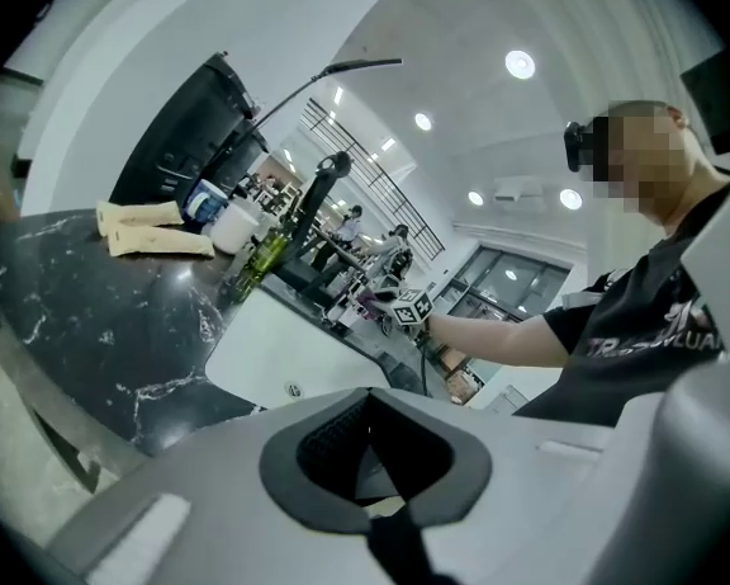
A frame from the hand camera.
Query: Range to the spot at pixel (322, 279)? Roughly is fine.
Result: 1.0 metres
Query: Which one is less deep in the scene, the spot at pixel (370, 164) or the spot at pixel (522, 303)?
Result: the spot at pixel (522, 303)
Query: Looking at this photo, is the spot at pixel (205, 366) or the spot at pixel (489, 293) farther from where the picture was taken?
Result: the spot at pixel (489, 293)
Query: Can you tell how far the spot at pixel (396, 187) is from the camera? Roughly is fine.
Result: 5.5 metres
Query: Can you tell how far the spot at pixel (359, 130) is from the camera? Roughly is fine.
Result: 4.5 metres
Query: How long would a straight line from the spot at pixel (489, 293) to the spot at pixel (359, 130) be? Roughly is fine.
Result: 5.9 metres
